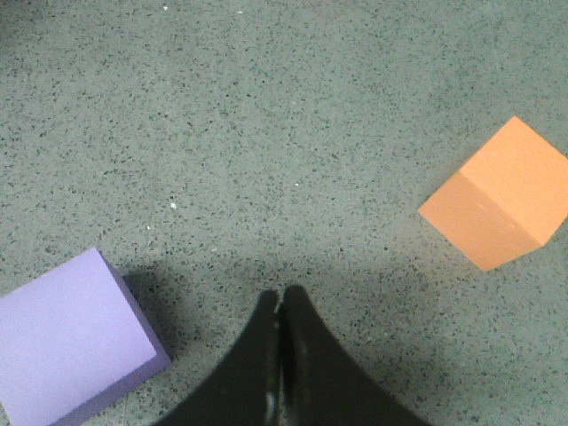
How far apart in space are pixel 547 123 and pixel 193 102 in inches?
10.94

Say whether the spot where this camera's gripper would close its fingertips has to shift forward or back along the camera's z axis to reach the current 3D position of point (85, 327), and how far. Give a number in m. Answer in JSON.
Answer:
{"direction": "forward", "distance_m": 0.078}

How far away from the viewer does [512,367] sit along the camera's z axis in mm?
272

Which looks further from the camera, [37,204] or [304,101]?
[304,101]

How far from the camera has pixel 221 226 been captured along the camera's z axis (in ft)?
0.928

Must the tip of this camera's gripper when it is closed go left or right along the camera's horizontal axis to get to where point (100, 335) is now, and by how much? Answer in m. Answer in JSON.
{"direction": "left", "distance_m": 0.082}

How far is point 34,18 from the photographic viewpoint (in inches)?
12.89

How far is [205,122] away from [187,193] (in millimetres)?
56

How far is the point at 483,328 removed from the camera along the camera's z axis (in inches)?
11.00

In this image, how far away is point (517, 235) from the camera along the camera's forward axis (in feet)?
0.813

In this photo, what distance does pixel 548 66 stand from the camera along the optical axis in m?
0.376

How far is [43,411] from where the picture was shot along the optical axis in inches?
7.11

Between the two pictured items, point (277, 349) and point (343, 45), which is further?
point (343, 45)

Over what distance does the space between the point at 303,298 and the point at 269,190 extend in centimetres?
19.4

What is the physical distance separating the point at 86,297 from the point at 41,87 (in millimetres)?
180

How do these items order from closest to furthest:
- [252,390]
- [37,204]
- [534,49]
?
[252,390]
[37,204]
[534,49]

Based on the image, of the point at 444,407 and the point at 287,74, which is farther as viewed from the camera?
the point at 287,74

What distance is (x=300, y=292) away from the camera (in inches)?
4.22

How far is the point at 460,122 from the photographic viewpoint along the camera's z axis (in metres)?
0.341

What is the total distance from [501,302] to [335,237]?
0.116 m

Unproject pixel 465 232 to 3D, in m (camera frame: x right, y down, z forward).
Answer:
(0.118, 0.019, 0.281)

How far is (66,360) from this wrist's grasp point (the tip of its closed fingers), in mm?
124

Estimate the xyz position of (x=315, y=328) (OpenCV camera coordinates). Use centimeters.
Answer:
(0.7, 2.6, 9.0)

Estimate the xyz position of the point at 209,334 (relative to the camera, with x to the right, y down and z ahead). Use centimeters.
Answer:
(-4.2, 7.7, 25.7)

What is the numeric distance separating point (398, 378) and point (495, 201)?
0.386 feet

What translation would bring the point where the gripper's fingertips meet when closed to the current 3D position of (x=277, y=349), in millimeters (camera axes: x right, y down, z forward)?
(-4, -2, -28)

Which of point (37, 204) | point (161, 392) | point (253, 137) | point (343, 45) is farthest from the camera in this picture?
point (343, 45)
